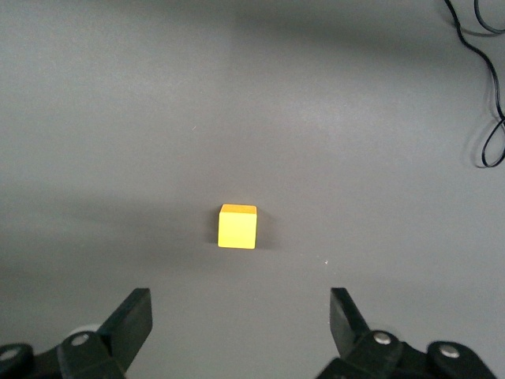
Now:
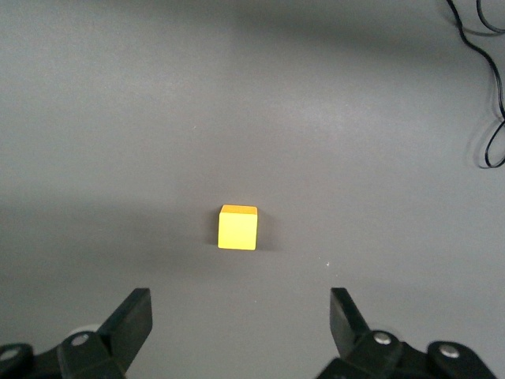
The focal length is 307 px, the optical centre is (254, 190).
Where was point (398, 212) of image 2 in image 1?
[395, 210]
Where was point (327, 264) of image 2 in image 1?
[326, 262]
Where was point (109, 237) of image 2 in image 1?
[110, 236]
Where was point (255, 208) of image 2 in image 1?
[254, 208]
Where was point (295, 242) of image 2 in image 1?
[294, 240]
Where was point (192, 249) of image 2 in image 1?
[193, 247]
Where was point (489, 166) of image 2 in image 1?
[486, 166]
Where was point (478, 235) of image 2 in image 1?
[474, 234]
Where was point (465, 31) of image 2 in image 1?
[463, 31]
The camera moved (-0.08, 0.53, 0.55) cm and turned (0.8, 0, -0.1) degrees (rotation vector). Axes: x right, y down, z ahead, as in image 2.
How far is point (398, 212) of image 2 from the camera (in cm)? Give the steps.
Same point in image 1: (395, 210)
Lens distortion: small
Without the rotation = (395, 210) rotated by (-0.8, 0, 0.1) degrees = (395, 215)
Shift in x = 395 − 398 = -3 px, too small to triangulate
Depth ≈ 45.7 cm
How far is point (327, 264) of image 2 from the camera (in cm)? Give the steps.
Same point in image 1: (326, 262)
Lens distortion: small
Without the rotation = (326, 262) rotated by (-0.8, 0, 0.1) degrees = (326, 267)
Shift in y = 267 − 264 = 3 px, too small to triangulate
Depth ≈ 46.8 cm
